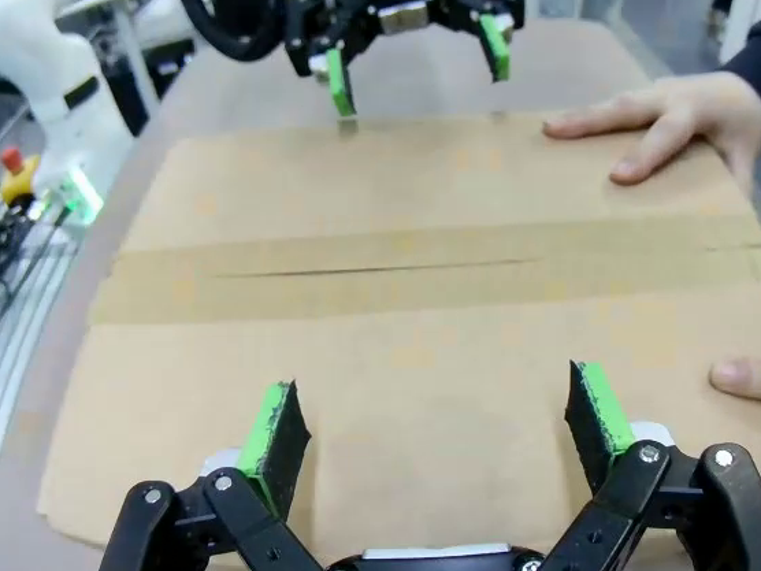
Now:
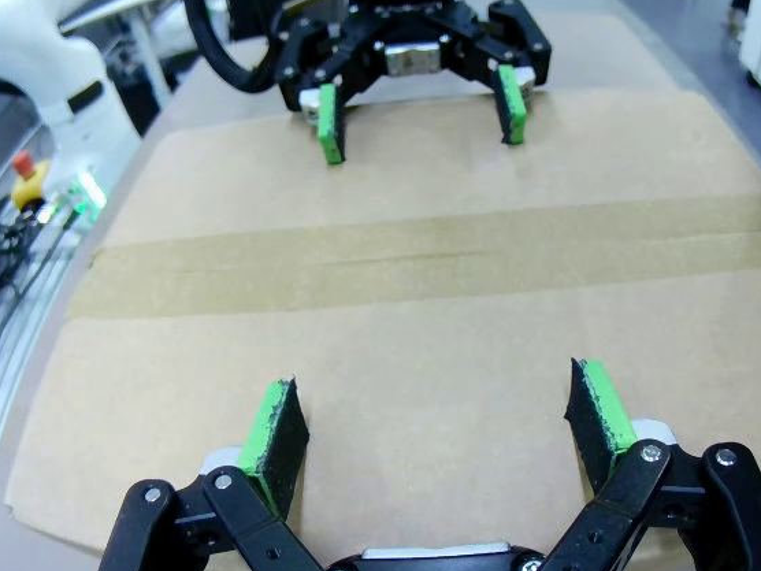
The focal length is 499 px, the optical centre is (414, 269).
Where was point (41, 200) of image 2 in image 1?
[31, 196]
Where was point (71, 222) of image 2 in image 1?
[63, 219]
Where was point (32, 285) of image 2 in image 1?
[24, 282]
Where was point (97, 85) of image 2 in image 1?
[93, 81]
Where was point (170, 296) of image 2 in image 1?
[202, 306]
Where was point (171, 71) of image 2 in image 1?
[155, 64]
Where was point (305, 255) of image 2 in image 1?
[335, 267]
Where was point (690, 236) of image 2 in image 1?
[685, 252]
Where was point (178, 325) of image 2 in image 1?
[214, 334]
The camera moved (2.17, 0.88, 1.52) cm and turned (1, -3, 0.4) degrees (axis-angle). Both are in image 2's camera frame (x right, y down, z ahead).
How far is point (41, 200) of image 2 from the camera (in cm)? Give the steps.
Same point in image 1: (31, 196)
Lens distortion: too large to triangulate
Depth ≈ 63.5 cm
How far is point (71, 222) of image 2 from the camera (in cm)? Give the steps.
Same point in image 1: (63, 219)
Lens distortion: too large to triangulate
Depth ≈ 55.9 cm
